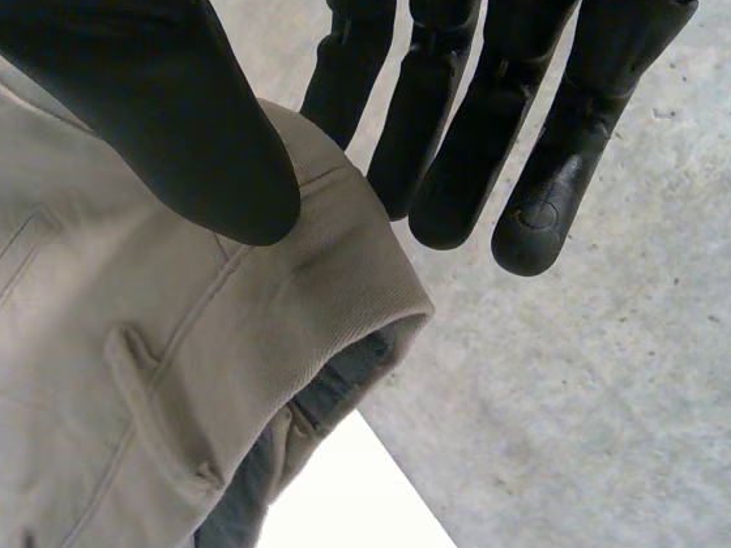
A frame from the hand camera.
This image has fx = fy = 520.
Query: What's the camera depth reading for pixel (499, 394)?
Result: I'd say 27.4 inches.
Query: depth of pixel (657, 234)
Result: It's roughly 24.3 inches from the lens.
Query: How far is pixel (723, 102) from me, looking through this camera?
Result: I'd estimate 23.1 inches.
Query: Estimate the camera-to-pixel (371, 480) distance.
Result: Depth: 27.2 inches.
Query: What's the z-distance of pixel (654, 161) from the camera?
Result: Pixel (654, 161) sits about 24.3 inches away.
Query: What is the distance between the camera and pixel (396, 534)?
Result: Maybe 26.0 inches.
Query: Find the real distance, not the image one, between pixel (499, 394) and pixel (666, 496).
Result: I get 8.9 inches.
